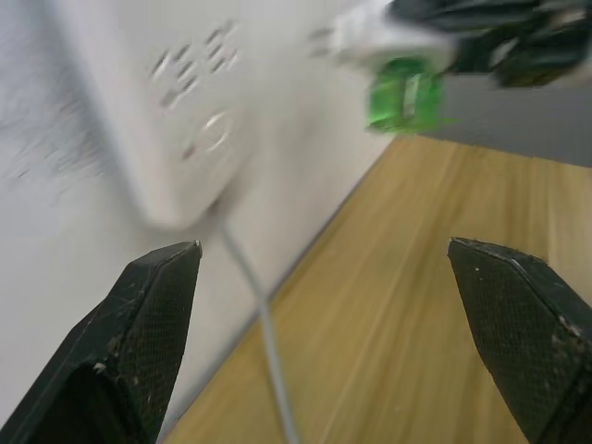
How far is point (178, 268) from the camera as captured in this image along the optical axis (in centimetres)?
8.5

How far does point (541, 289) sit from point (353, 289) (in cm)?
31.0

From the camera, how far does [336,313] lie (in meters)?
0.35

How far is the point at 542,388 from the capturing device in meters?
0.07

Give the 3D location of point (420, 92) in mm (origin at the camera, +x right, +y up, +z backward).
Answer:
(72, 74, -208)

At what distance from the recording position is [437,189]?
0.52 m

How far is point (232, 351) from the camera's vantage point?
322 millimetres

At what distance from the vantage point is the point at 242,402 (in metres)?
0.28

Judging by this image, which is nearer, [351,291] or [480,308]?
[480,308]

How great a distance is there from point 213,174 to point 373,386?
0.21 m

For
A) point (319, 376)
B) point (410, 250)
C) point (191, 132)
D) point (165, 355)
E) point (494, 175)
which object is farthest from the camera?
point (494, 175)

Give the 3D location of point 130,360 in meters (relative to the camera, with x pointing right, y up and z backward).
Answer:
(-0.028, -0.024, -0.062)

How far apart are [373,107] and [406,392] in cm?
21.9

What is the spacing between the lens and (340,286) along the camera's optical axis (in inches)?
14.81

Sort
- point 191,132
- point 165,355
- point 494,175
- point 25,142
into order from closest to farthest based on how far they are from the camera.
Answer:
point 165,355
point 25,142
point 191,132
point 494,175

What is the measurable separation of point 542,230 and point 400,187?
0.18 metres

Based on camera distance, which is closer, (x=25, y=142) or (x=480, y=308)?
(x=480, y=308)

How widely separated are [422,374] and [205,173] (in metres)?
0.24

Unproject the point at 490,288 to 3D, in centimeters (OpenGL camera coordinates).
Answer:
(4.4, -1.5, -8.1)

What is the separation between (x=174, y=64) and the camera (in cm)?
15.6

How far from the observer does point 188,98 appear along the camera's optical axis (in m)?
0.17

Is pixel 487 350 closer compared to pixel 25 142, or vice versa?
pixel 487 350
